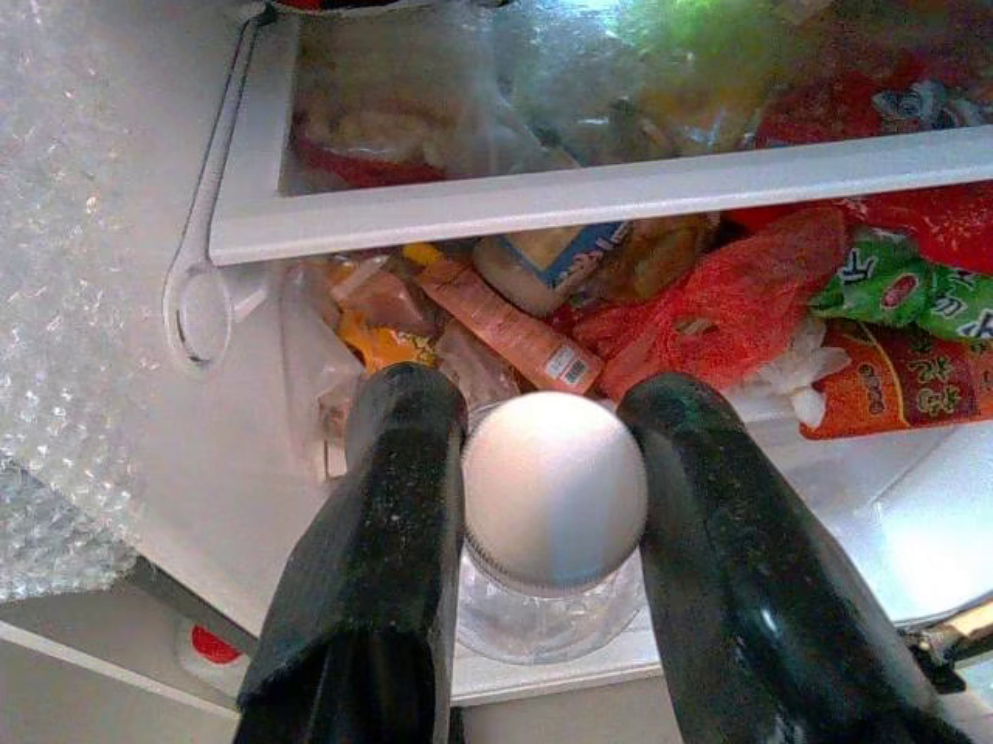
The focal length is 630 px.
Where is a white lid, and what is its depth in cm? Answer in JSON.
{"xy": [556, 484], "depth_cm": 8.6}
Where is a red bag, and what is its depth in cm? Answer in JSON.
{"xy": [736, 310], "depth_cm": 42.1}
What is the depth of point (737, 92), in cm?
43.6
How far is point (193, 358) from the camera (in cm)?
26.2
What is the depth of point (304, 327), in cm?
38.5
